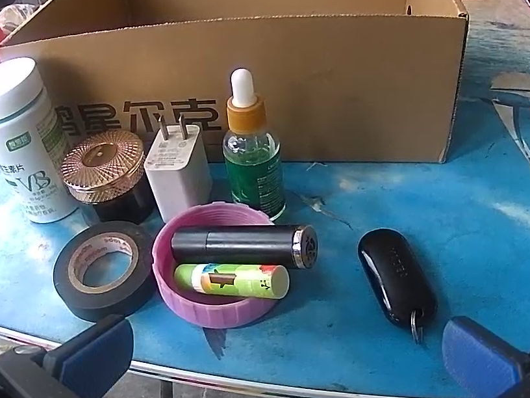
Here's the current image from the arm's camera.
Query: In the frame, is the box at x=346, y=25 to the right or to the left of the dropper bottle?
Result: Right.
Query: Which side of the image should the charger move toward to become horizontally centred?
Result: Right.
Query: State whether the box at x=346, y=25 lies to the right or left of the green tube as seen in the image.
Result: Right.
Query: In the image, to move the dropper bottle to the box at x=346, y=25, is the direction down or up?
Result: Up.
Query: In the robot's view, is the dropper bottle narrower than 2 centimetres? Reply YES or NO.
Result: NO.
Query: Which vertical direction in the frame gets the green tube over to the dropper bottle?
Result: Up.
Query: If the robot picked up the charger and carried it over to the box at x=346, y=25, would it move up or down in the image?
Result: Up.
